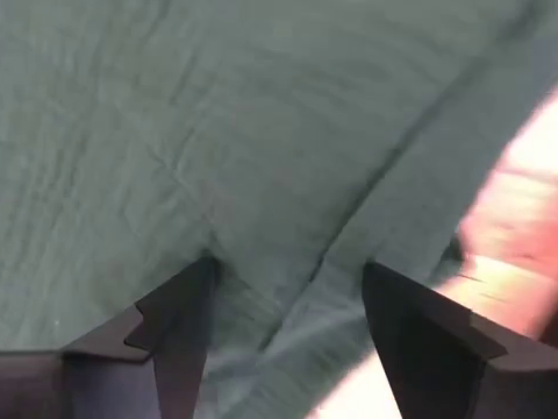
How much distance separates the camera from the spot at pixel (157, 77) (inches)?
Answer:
4.7 in.
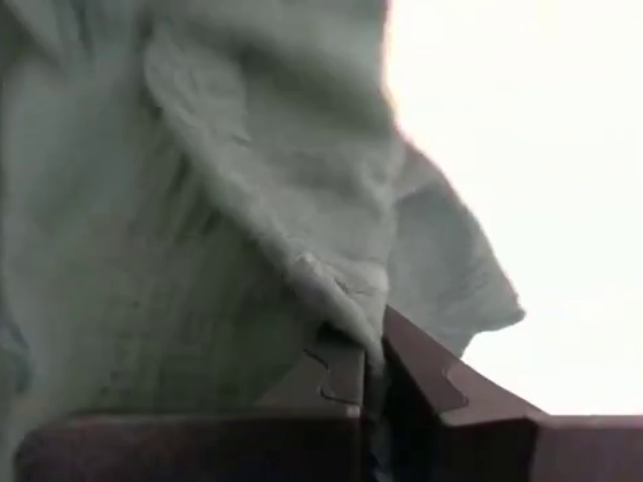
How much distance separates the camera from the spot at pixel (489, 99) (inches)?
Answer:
11.1 in.
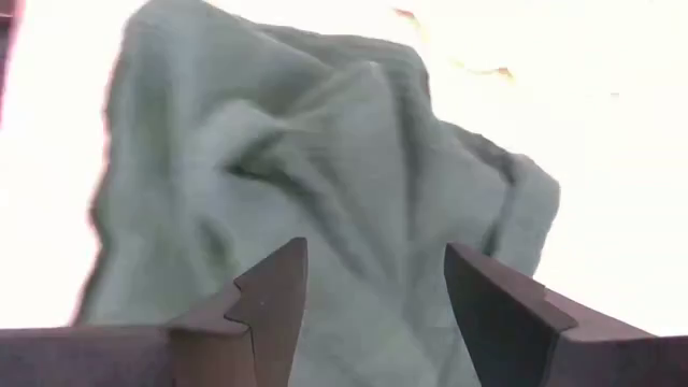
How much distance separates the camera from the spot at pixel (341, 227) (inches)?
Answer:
6.6 in.
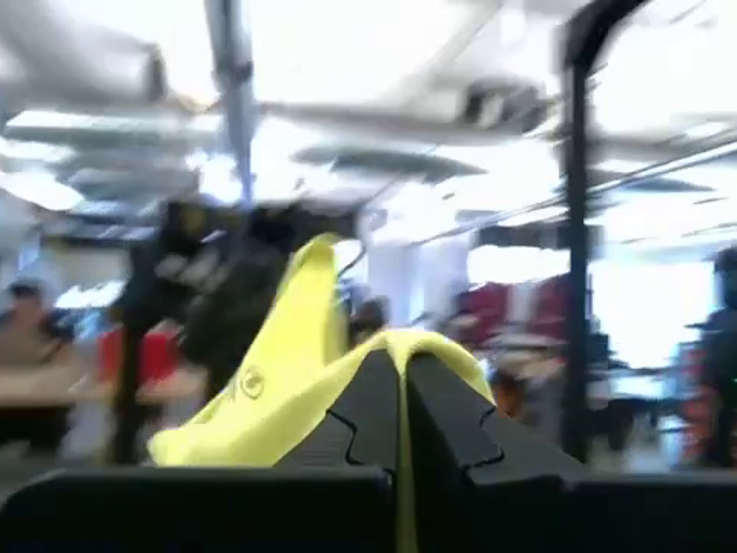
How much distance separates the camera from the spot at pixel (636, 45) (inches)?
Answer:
126.2 in.
